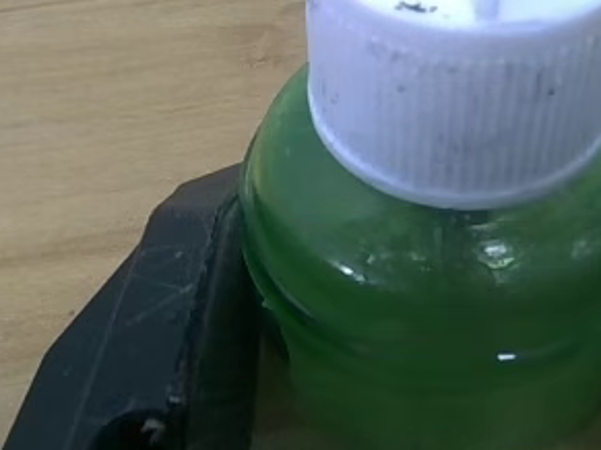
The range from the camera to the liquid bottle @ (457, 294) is 0.06m.
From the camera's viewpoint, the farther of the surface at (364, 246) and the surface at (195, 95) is the surface at (195, 95).
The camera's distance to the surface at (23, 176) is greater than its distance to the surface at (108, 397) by 0.05m.
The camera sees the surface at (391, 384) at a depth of 0.07m.
